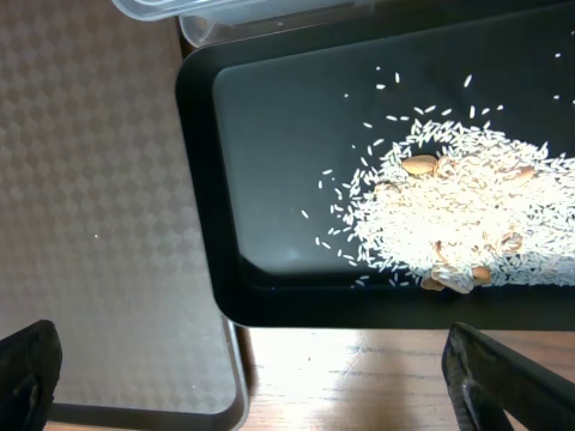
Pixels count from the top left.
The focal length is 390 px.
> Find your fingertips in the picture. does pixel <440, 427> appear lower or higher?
lower
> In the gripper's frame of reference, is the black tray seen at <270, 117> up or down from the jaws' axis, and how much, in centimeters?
2.0 cm up
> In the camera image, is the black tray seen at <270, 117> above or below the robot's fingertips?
above
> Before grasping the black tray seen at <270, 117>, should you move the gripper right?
yep
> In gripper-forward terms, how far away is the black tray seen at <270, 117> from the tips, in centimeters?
19.8 cm
